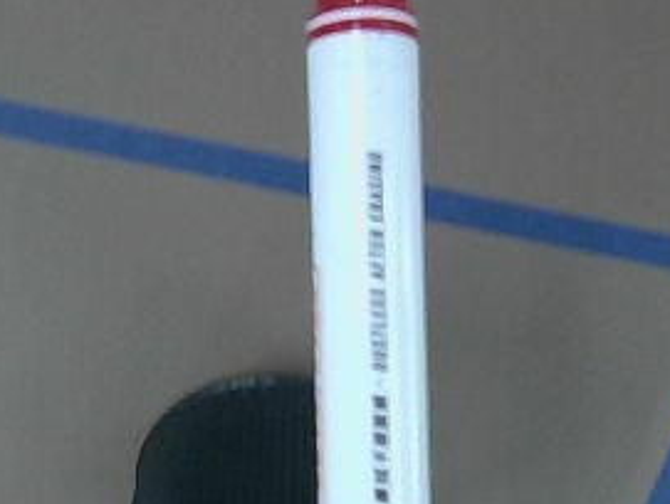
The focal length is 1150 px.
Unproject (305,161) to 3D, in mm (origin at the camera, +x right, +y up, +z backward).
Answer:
(-8, 24, -315)

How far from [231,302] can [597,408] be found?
0.12 metres

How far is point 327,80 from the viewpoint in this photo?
0.468 ft

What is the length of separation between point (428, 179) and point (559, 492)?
4.59 inches

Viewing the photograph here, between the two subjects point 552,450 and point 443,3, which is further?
point 552,450

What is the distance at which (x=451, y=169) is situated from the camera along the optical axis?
31.5cm

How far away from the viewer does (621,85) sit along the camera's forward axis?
0.30 metres

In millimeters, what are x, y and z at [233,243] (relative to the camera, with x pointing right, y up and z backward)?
(-29, 2, -324)

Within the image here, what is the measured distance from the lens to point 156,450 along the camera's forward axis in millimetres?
331

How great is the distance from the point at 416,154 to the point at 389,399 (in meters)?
0.03

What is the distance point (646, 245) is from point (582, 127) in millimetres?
41

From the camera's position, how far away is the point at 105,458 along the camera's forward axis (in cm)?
35.7

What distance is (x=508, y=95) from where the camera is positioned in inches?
12.05

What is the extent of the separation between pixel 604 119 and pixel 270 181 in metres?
0.09

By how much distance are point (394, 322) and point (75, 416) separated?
230 millimetres

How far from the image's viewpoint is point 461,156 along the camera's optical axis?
314 millimetres

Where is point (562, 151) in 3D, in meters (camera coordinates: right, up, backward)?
(0.061, 0.027, -0.313)

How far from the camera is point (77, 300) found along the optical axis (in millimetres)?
332

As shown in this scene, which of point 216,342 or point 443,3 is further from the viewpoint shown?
point 216,342

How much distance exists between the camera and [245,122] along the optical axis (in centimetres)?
30.9
